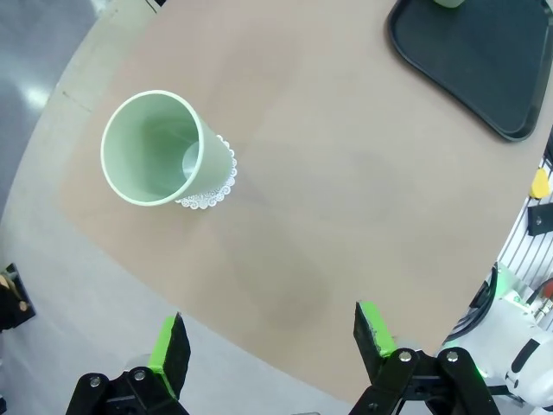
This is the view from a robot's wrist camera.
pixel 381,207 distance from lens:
0.362 m
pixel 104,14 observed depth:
1.173 m
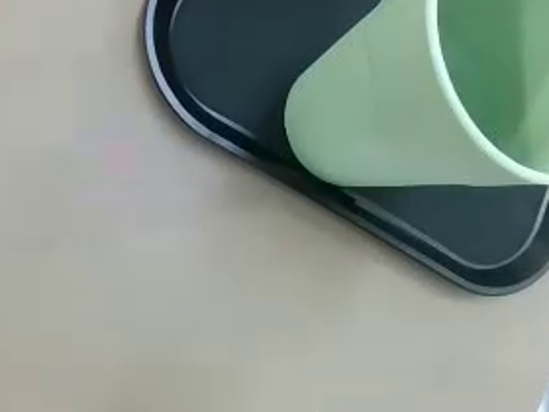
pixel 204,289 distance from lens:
0.330 m
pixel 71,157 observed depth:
0.313 m
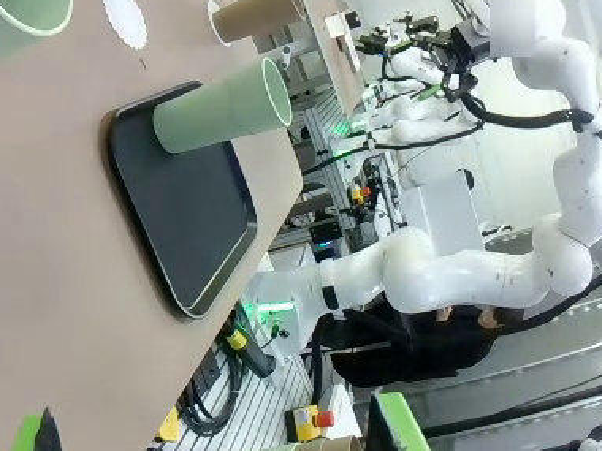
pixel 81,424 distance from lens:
0.436 m
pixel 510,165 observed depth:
4.756 m
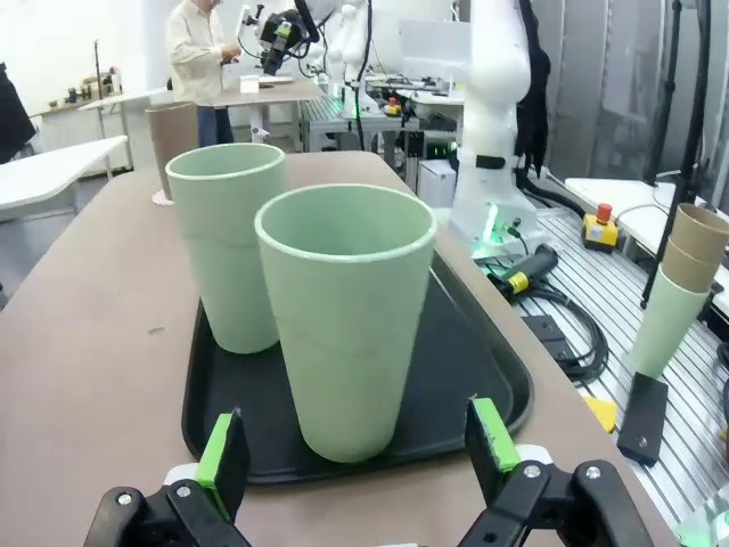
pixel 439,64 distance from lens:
2.108 m
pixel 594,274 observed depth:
0.745 m
